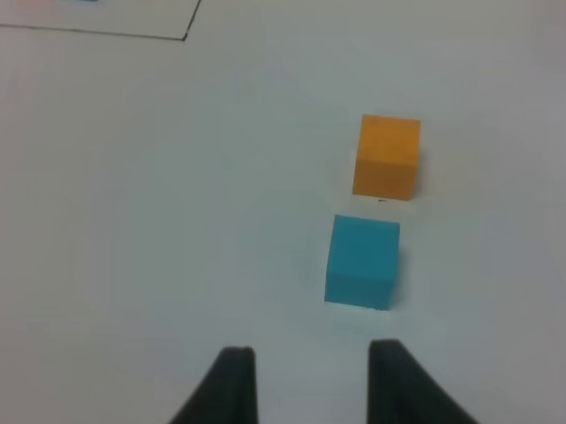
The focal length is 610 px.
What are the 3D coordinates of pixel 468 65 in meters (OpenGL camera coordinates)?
(0.156, 0.123, -0.520)

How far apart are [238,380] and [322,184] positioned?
34.8 cm

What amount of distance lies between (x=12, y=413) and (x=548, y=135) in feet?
1.344

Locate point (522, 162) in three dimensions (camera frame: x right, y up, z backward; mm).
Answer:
(175, 36, -450)

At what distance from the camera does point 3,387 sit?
352mm

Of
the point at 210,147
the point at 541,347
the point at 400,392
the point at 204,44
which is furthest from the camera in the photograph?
the point at 204,44

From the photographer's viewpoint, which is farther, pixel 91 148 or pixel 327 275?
pixel 91 148

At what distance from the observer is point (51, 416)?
1.117 ft

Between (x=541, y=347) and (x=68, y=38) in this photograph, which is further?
(x=68, y=38)

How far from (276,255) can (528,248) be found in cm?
16.5

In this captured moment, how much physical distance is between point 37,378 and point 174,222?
0.132 meters

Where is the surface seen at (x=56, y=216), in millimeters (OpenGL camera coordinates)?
(-159, -3, -431)

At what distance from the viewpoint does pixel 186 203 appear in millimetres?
435

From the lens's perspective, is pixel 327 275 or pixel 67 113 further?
pixel 67 113

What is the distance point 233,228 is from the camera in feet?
1.378

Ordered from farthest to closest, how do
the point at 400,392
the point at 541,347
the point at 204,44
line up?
the point at 204,44 → the point at 541,347 → the point at 400,392

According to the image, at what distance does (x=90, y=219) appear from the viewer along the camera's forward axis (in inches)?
16.86

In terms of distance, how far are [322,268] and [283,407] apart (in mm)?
96

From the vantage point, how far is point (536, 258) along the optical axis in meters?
0.397

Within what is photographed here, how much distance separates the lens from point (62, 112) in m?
0.499

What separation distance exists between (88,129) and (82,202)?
77mm

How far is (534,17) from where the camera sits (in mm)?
557

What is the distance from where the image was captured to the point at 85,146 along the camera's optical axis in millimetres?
474
